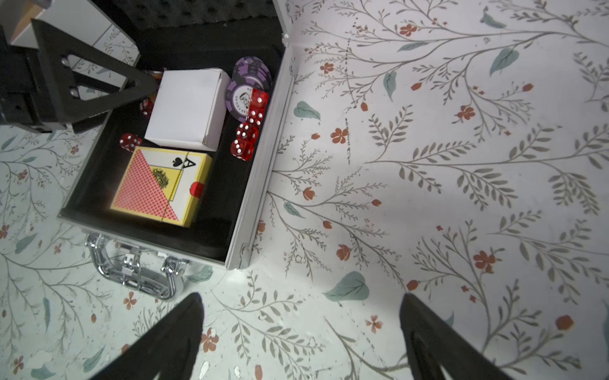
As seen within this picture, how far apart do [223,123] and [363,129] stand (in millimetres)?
145

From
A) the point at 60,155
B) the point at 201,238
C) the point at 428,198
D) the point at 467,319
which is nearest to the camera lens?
the point at 467,319

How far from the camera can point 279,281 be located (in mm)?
178

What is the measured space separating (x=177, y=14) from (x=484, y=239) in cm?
36.0

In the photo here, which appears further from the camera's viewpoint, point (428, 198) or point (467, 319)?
point (428, 198)

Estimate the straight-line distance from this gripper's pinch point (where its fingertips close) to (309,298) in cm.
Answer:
8.1

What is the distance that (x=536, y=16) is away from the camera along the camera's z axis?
0.197 metres

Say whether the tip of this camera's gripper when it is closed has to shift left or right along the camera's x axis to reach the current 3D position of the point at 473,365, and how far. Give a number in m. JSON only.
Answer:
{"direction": "right", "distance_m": 0.047}

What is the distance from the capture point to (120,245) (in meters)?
0.223

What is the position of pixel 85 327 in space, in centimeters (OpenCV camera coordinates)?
(-21.2, 12.9, 20.8)

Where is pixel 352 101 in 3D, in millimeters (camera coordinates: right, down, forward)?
(51, -80, 215)

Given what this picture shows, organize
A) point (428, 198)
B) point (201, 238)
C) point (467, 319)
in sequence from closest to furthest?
point (467, 319) < point (428, 198) < point (201, 238)

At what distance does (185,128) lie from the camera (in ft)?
0.682

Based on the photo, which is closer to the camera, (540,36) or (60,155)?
(540,36)

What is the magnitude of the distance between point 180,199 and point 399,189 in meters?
0.192

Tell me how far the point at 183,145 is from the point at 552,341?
0.308m

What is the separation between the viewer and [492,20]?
20.6cm

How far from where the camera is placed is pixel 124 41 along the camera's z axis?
0.353 meters

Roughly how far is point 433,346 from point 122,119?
0.327 meters

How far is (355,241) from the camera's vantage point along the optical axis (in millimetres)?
174

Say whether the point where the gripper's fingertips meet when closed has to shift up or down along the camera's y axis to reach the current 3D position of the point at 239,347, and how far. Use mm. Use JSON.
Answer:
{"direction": "down", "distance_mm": 69}

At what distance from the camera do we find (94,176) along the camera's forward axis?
0.222 meters

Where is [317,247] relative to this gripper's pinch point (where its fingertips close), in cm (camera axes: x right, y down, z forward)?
(1.3, -0.3, 8.4)

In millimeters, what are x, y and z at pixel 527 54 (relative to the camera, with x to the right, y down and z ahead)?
(200, -109, 188)

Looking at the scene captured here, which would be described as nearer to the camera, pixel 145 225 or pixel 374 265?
pixel 374 265

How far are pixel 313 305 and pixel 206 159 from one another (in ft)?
0.504

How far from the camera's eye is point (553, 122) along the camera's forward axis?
16.6 cm
